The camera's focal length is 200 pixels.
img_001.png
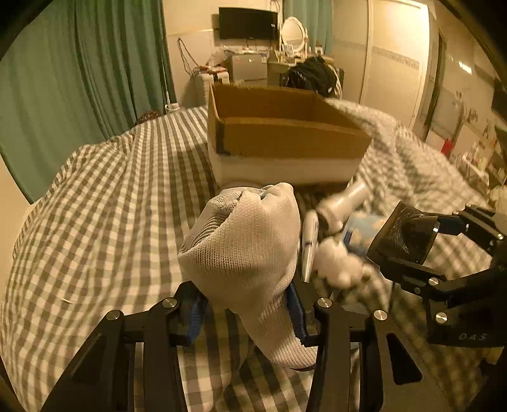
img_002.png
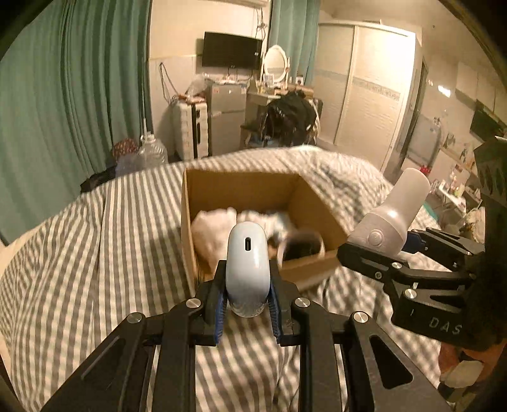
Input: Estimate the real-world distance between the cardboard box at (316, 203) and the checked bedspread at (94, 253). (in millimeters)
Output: 394
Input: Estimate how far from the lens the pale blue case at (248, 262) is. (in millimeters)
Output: 89
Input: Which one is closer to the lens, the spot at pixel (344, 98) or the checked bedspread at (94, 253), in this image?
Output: checked bedspread at (94, 253)
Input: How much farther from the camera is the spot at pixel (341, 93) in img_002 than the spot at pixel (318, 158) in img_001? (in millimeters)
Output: 1789
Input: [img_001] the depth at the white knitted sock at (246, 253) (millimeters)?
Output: 77
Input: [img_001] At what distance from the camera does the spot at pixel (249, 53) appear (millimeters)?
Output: 1433
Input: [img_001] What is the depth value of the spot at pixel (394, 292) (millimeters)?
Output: 154
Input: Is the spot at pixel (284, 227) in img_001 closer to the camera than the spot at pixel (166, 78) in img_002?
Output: yep
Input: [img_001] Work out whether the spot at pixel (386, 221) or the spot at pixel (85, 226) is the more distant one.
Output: spot at pixel (85, 226)
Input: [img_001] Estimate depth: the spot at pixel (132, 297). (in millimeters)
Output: 149
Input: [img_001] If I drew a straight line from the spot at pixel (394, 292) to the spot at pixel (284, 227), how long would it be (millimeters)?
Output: 177
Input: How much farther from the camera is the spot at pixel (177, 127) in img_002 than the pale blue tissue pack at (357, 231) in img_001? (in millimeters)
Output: 1495
